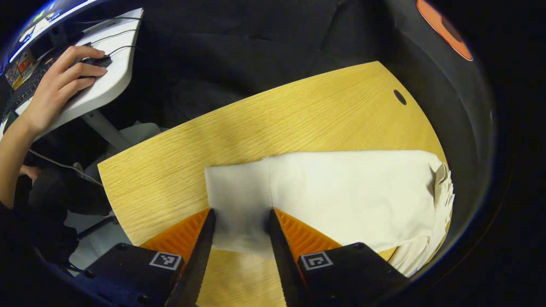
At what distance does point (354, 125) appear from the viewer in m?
0.23

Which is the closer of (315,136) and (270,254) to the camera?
(270,254)

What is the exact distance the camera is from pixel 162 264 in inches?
1.96

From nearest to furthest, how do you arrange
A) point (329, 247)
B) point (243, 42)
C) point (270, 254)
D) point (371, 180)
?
point (329, 247) < point (270, 254) < point (371, 180) < point (243, 42)

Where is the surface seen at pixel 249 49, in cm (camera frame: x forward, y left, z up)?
(55.6, 7.7, 46.8)

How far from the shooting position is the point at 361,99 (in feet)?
0.90

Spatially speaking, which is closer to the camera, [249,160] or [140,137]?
[249,160]

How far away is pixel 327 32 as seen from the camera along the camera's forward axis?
0.49 m

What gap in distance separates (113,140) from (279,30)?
0.86m

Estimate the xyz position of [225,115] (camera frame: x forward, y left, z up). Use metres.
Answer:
(0.174, 0.050, 0.046)

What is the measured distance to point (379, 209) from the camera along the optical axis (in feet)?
0.59

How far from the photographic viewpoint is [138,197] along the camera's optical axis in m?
0.12

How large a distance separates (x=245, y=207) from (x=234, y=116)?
0.352 ft

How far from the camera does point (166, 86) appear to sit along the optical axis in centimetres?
66.7

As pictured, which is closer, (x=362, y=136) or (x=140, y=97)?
(x=362, y=136)

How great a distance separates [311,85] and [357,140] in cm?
11.4

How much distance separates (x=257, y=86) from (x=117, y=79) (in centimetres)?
69.7

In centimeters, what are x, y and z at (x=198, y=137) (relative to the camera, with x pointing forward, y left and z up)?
(15.6, 7.3, 1.7)

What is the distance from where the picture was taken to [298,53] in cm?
59.6

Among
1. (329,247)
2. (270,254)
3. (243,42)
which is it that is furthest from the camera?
(243,42)

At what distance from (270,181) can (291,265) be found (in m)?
0.10

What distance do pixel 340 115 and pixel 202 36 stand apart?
0.60m

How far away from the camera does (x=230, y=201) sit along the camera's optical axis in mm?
142
